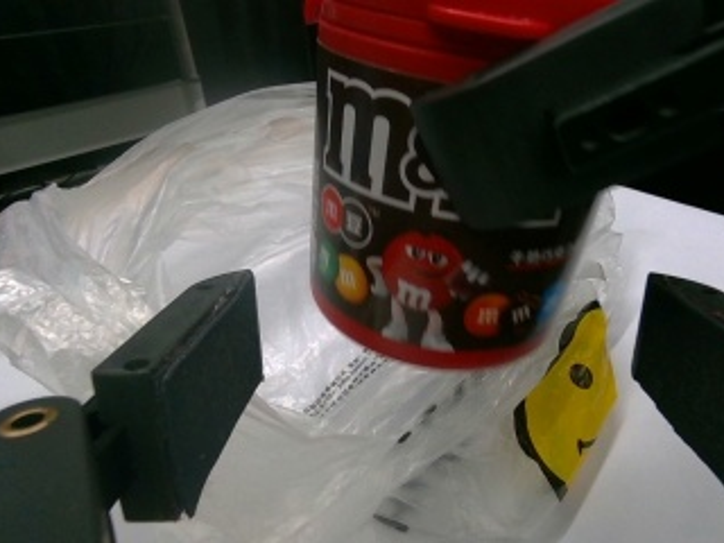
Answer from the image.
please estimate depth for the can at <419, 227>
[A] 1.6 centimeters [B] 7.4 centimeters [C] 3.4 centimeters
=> [B]
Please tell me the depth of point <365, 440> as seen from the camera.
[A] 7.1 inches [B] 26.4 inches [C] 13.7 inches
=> [A]
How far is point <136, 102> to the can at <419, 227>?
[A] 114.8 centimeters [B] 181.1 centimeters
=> [B]
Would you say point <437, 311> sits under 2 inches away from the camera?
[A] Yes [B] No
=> [B]
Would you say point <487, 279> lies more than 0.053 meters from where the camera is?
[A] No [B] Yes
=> [B]
